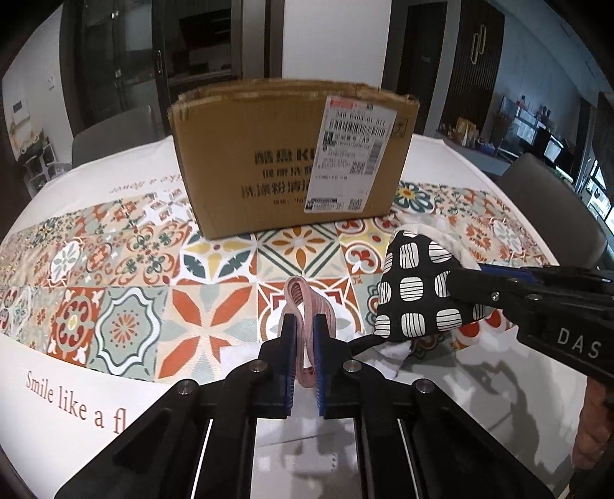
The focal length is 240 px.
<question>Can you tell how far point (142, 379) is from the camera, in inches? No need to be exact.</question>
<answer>Approximately 6 inches</answer>
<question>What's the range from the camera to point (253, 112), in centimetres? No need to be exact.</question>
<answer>Approximately 16 centimetres</answer>
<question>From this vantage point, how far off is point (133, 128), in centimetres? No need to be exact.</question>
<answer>Approximately 47 centimetres</answer>
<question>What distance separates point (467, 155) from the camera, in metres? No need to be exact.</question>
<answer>Approximately 1.74 metres</answer>
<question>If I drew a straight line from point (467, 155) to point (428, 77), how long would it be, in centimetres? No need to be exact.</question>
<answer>Approximately 108 centimetres</answer>
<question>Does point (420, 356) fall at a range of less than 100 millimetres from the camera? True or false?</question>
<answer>False</answer>
